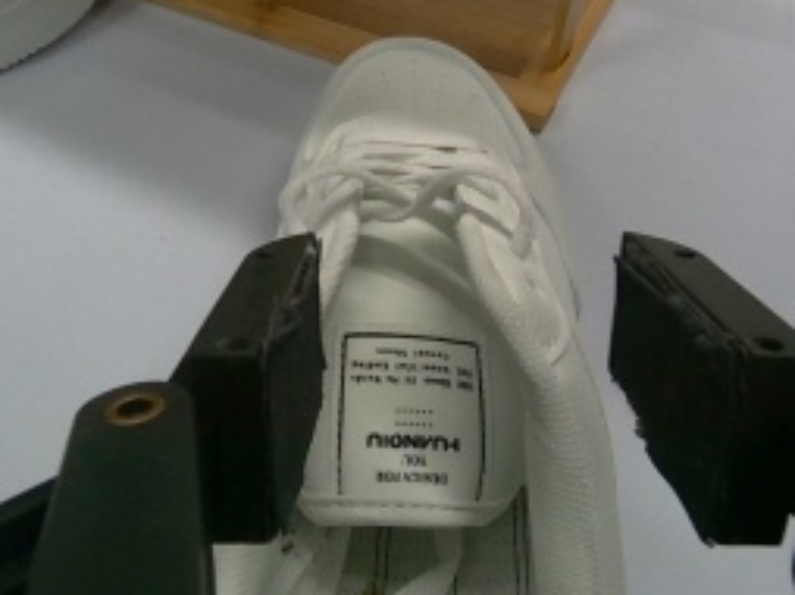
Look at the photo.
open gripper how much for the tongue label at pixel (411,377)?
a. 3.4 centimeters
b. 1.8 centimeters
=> a.
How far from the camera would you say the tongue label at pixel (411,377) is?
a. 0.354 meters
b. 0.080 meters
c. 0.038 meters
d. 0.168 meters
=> d.
